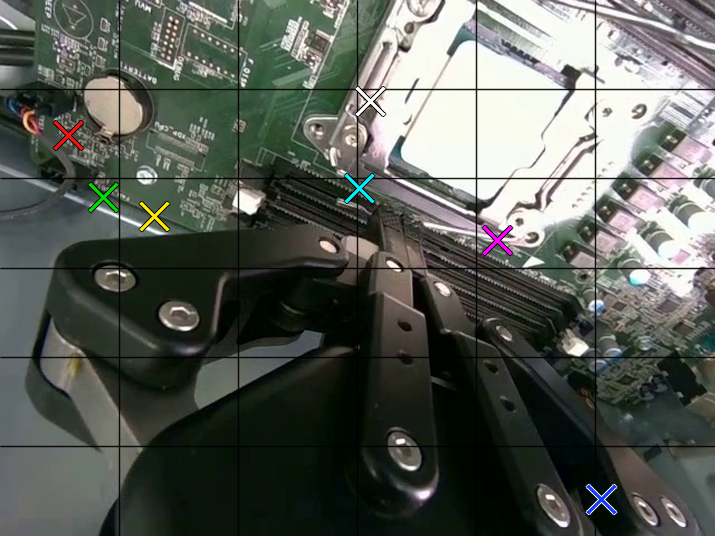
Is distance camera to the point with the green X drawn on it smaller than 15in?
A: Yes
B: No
A

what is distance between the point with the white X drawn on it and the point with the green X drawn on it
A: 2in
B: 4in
B

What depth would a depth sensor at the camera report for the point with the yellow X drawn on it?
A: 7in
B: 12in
A

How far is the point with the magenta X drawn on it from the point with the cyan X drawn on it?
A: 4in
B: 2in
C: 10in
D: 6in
B

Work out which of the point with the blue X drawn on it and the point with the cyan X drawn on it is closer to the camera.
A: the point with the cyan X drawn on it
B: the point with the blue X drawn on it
B

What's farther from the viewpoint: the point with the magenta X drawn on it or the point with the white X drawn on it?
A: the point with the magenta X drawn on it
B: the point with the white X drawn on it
A

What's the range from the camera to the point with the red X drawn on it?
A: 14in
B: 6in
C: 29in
B

